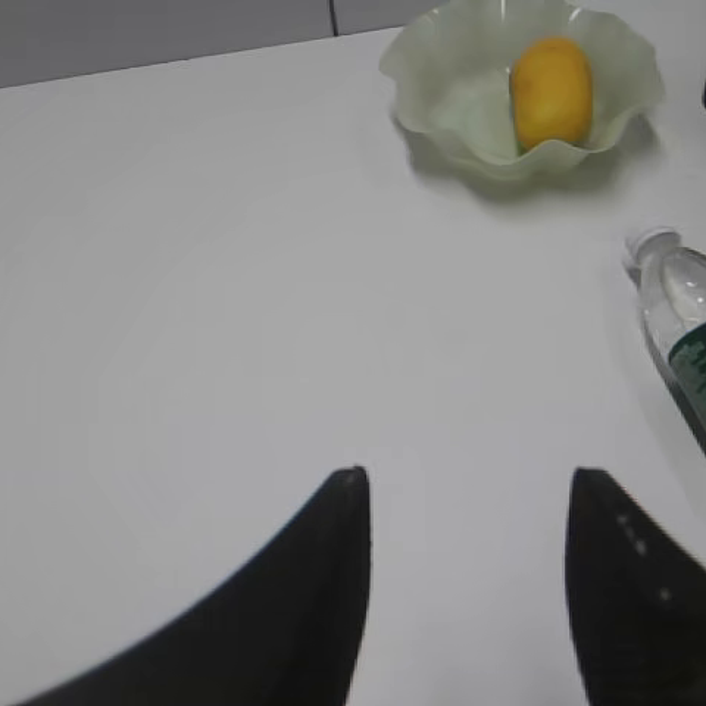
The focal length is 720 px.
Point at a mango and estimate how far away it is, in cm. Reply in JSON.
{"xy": [549, 80], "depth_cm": 52.8}
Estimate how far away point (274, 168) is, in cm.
54.3
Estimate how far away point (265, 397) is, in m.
0.411
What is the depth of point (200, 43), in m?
0.634
